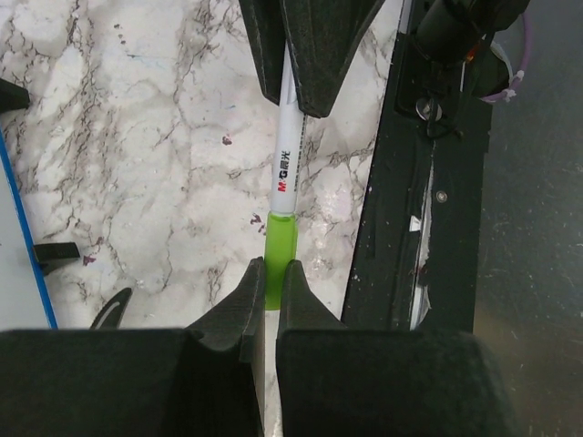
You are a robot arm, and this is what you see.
Point [271, 62] has a depth from the camera of 12 cm.
The image puts point [446, 201] at a depth of 36 cm.
Checking point [139, 106] against point [526, 58], the one with less depth is point [139, 106].
The Euclidean distance from point [101, 219] to point [526, 58] measures 51 cm.
Point [182, 249] is at a depth of 29 cm.
Between point [101, 219] and point [422, 231], the one that lies farther from the camera is point [422, 231].
